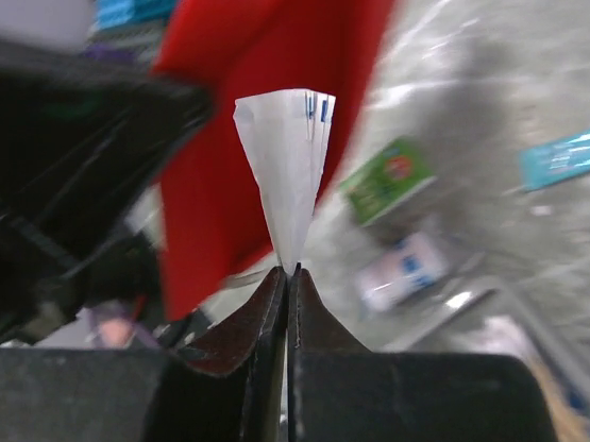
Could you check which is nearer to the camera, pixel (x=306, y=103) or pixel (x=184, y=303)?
Pixel (x=306, y=103)
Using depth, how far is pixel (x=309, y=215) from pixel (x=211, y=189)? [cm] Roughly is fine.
Around 7 cm
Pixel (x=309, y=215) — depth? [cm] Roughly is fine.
Around 13 cm
